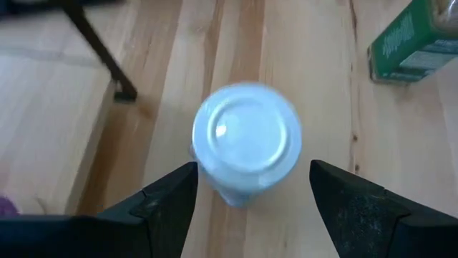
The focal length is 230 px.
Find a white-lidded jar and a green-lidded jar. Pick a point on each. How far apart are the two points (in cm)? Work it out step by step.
White-lidded jar: at (247, 138), depth ≈ 9.2 cm
Green-lidded jar: at (413, 47), depth ≈ 17.7 cm
Offset across the image ≈ 15.1 cm
Depth offset = 17.7 - 9.2 = 8.5 cm
Distance = √(offset across the image² + depth offset²) = √(15.1² + 8.5²) = 17.3 cm
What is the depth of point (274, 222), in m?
0.184
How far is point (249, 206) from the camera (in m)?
0.187
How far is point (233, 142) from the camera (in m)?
0.091
